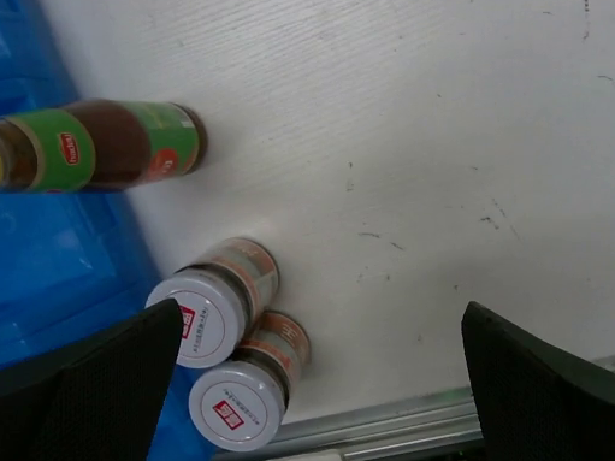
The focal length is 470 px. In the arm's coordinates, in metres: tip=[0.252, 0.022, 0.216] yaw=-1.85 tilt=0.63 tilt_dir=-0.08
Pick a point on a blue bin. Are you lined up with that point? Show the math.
Blue bin: pixel (53, 269)
Where the gripper would land if lowered straight down: (373, 206)
Error right in the image ≈ -0.267 m
Error up in the image ≈ -0.060 m
Image right, in the arm's axes = (cos(yaw), sin(yaw)) = (cos(-1.85), sin(-1.85)) = (-0.276, -0.961)
Image up, in the arm's axes = (-sin(yaw), cos(yaw)) = (0.961, -0.276)
Move = error right * image right + error up * image up = -0.267 * (-0.276, -0.961) + (-0.060) * (0.961, -0.276) = (0.016, 0.273) m
Goal = tip + move = (0.252, 0.022) + (0.016, 0.273) = (0.268, 0.295) m
Length of the move = sqrt(0.016^2 + 0.273^2) = 0.273 m
Lined up (within 0.02 m)? 0.273 >= 0.02, so no
